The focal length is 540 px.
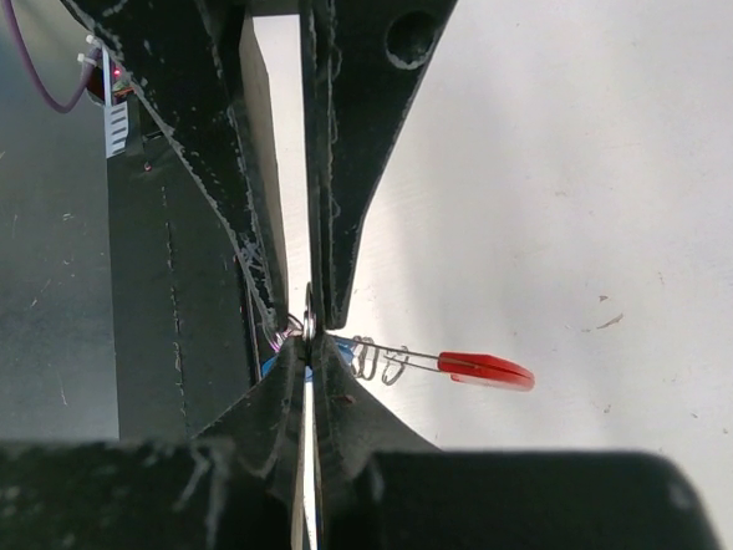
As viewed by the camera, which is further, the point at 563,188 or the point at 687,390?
the point at 563,188

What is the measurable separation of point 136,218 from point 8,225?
17.0cm

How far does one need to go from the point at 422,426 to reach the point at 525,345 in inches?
3.55

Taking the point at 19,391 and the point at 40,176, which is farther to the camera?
the point at 40,176

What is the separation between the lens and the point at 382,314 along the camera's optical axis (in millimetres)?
406

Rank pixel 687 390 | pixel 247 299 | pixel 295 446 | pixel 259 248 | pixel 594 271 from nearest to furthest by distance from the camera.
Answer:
pixel 295 446 < pixel 259 248 < pixel 687 390 < pixel 594 271 < pixel 247 299

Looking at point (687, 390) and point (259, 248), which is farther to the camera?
point (687, 390)

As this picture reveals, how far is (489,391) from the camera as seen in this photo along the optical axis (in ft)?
1.23

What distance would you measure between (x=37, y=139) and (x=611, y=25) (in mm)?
550

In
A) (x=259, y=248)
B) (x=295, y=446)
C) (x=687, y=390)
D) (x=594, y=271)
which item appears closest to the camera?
(x=295, y=446)

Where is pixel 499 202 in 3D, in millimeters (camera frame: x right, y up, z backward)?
(96, 53, -403)

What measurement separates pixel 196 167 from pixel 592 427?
333 millimetres

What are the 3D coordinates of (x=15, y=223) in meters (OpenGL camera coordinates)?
(-0.368, 0.054, -0.529)

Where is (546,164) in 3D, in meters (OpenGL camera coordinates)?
(0.128, 0.079, -0.400)

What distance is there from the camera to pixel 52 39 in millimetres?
575

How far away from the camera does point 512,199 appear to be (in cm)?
40.1

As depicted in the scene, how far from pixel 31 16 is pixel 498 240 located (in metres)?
0.59

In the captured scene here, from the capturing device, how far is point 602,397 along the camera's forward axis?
0.36 metres

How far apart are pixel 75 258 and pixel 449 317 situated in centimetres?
36.0

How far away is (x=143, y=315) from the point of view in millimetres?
458

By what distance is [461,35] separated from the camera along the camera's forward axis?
442 millimetres

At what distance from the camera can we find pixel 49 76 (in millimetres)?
563

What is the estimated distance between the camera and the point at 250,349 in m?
0.43
